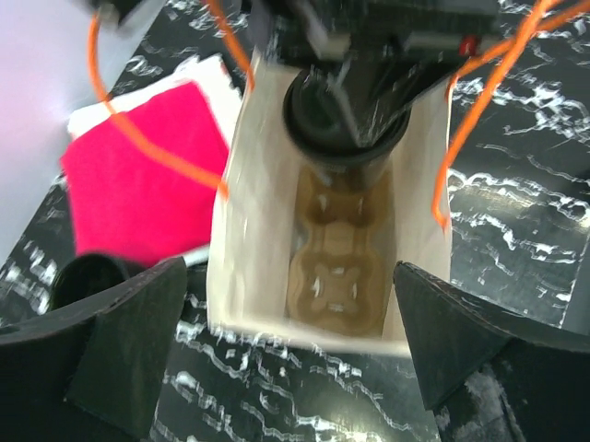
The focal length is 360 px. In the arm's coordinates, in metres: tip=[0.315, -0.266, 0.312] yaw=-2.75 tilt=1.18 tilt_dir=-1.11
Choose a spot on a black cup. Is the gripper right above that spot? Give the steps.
Black cup: pixel (93, 273)
Where the gripper would land: (337, 316)
Gap right in the image ≈ -0.249 m
Gap up in the image ≈ 0.037 m
Image right, in the arm's axes = (cos(yaw), sin(yaw)) = (cos(-2.75), sin(-2.75)) = (-0.924, -0.382)
Image up, in the arm's axes = (-sin(yaw), cos(yaw)) = (0.382, -0.924)
Move = gap right * image right + gap up * image up = -0.249 * (-0.924, -0.382) + 0.037 * (0.382, -0.924) = (0.244, 0.061) m
Target = tip + move = (0.315, -0.266) + (0.244, 0.061) = (0.559, -0.205) m
Length of the move = sqrt(0.244^2 + 0.061^2) = 0.252 m
Lined up (within 0.02 m)? 0.252 >= 0.02, so no
